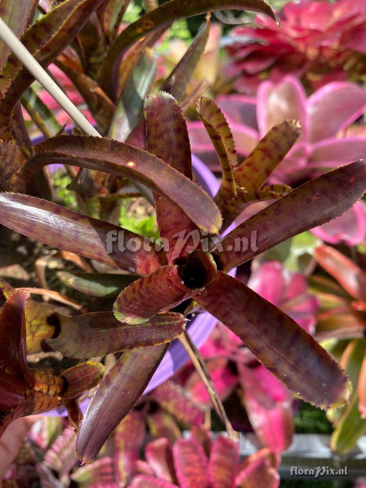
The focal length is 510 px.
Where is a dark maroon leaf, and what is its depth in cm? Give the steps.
Position in the image: (127, 168)
Edge pixels: (42, 143), (219, 212)
Span in pixels = √((219 - 42)² + (212 - 143)²) = 190 px
True span ≈ 10.2 cm
Distance = focal length · true span / span in pixels = 510 · 10.2 / 190 = 27.4 cm
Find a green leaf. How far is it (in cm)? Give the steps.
Position in the image: (133, 99)
Edge pixels: (116, 140), (151, 54)
Span in pixels = √((151 - 116)² + (140 - 54)²) = 93 px
True span ≈ 7.4 cm
Distance = focal length · true span / span in pixels = 510 · 7.4 / 93 = 40.6 cm
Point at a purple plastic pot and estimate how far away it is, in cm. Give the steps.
Position in the image: (199, 320)
Edge pixels: (150, 391), (210, 172)
Span in pixels = √((210 - 150)² + (391 - 172)²) = 227 px
True span ≈ 17.8 cm
Distance = focal length · true span / span in pixels = 510 · 17.8 / 227 = 40.0 cm
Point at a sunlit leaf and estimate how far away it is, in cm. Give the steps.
Position in the image: (176, 157)
Edge pixels: (161, 92), (180, 255)
Span in pixels = √((180 - 161)² + (255 - 92)²) = 164 px
True span ≈ 10.3 cm
Distance = focal length · true span / span in pixels = 510 · 10.3 / 164 = 32.0 cm
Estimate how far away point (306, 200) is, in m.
0.309
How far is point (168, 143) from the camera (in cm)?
31.7
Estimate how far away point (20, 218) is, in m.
0.299
